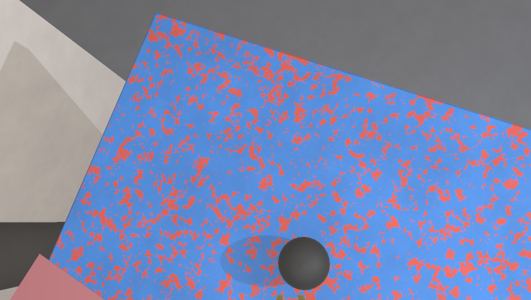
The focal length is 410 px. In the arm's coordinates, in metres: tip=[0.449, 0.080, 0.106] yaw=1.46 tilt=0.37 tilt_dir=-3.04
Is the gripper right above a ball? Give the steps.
Ball: pixel (304, 263)
Spot straight below the gripper: (299, 264)
Offset right in the image: about 0.004 m
Offset up in the image: about 0.001 m
Image right, in the arm's axes = (cos(yaw), sin(yaw)) = (cos(1.46), sin(1.46)) = (0.111, 0.994)
Image up, in the arm's axes = (-sin(yaw), cos(yaw)) = (-0.994, 0.111)
Move = offset right * image right + offset up * image up = 0.004 * (0.111, 0.994) + 0.001 * (-0.994, 0.111) = (-0.001, 0.004) m
Target = tip + move = (0.449, 0.080) + (-0.001, 0.004) = (0.448, 0.084) m
Distance to move = sqrt((-0.001)^2 + 0.004^2) = 0.004 m
Lined up (within 0.02 m)? 0.004 < 0.02, so yes
